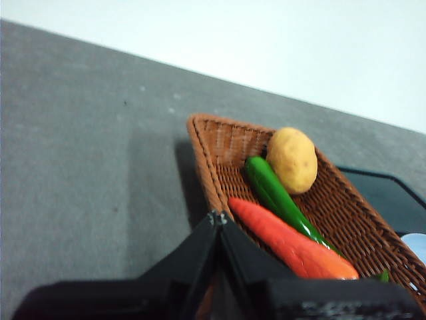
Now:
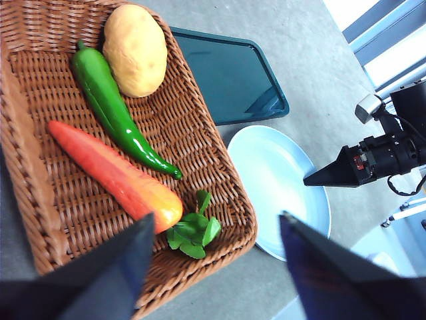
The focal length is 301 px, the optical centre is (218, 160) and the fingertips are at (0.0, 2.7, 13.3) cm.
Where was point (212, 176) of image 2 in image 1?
[384, 260]
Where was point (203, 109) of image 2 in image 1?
[359, 196]
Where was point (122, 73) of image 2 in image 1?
[282, 170]
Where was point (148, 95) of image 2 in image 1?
[302, 194]
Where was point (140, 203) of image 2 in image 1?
[313, 262]
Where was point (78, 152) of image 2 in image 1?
[252, 216]
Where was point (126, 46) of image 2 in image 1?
[286, 149]
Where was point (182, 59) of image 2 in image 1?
[331, 163]
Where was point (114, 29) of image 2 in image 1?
[276, 141]
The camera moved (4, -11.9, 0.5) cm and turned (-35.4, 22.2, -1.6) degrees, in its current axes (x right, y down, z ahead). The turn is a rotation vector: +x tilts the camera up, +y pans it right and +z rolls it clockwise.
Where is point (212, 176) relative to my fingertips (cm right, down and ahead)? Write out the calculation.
Match in image 1: (384, 260)
Lens distortion: small
With the camera's turn undone = (384, 260) rotated by (35.4, -22.2, 1.6) degrees = (250, 68)
Disparity in y = 68 − 176 = -108 px
Pixels from centre = 68 − 160 = -92 px
Depth = (focal length × move down − pixels from centre × move ahead) ÷ disparity = (301 × (-11.9) − (-92) × 0.5) ÷ (-108) = (-3581.9 − (-46)) ÷ (-108) = -3535.9 ÷ (-108) = 32.7 cm
Right of the camera = (x − centre x) × depth ÷ focal length = (212 − 218) × 32.7 ÷ 301 = -0.7 cm
Down from the camera = (y − centre y) × depth ÷ focal length = (176 − 160) × 32.7 ÷ 301 = 1.7 cm
From the fingertips = (right, down, depth) − fingertips = (-0.7, 1.7, 32.7) − (0.0, 2.7, 13.3) = (-0.7, -1.0, 19.4) cm
Would closing now pinch that exact spot? no
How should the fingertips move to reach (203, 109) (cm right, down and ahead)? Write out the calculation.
Match in image 1: (359, 196)
Lens distortion: small
With the camera's turn undone = (359, 196) rotated by (35.4, -22.2, 1.6) degrees = (240, 3)
Disparity in y = 3 − 109 = -106 px
Pixels from centre = 3 − 160 = -157 px
Depth = (focal length × move down − pixels from centre × move ahead) ÷ disparity = (301 × (-11.9) − (-157) × 0.5) ÷ (-106) = (-3581.9 − (-78.5)) ÷ (-106) = -3503.4 ÷ (-106) = 33.1 cm
Right of the camera = (x − centre x) × depth ÷ focal length = (203 − 218) × 33.1 ÷ 301 = -1.6 cm
Down from the camera = (y − centre y) × depth ÷ focal length = (109 − 160) × 33.1 ÷ 301 = -5.6 cm
From the fingertips = (right, down, depth) − fingertips = (-1.6, -5.6, 33.1) − (0.0, 2.7, 13.3) = (-1.6, -8.3, 19.8) cm
Would closing now pinch that exact spot? no
